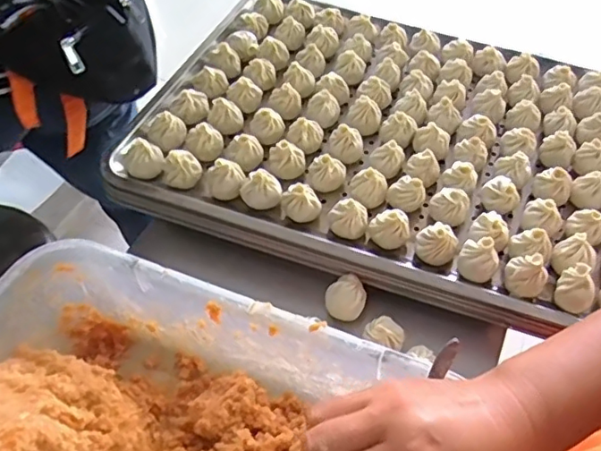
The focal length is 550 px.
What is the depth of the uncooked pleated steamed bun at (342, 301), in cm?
53.3
